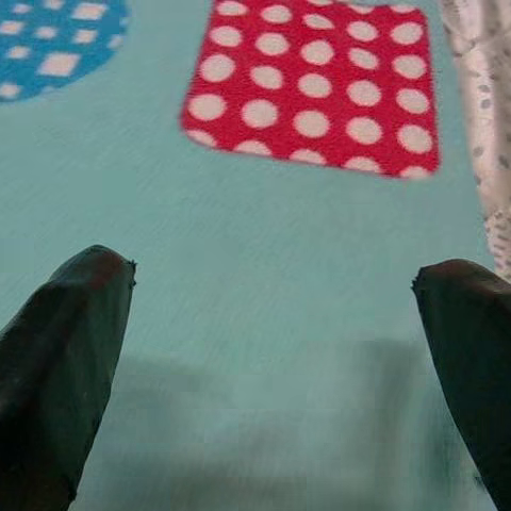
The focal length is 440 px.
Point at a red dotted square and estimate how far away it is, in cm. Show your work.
Position in the image: (318, 85)
Edge pixels: (193, 77), (432, 93)
Span in pixels = sqrt((432 - 193)^2 + (93 - 77)^2) = 240 px
True span ≈ 13.5 cm
Distance from the camera = focal length * true span / span in pixels = 440 * 13.5 / 240 = 24.8 cm
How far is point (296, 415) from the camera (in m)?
0.145
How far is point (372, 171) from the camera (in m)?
0.213
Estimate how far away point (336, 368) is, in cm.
15.5
